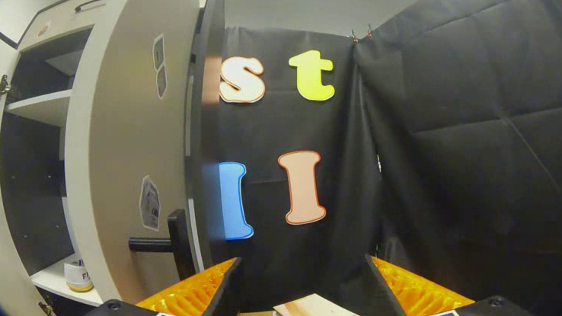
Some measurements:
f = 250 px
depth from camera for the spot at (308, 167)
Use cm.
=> Around 86.7 cm
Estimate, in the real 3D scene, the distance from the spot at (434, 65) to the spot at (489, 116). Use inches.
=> Around 10.4 in
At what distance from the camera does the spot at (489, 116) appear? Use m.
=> Around 0.428 m
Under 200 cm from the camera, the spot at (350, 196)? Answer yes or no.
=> Yes
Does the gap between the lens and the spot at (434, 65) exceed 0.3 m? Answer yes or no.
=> Yes
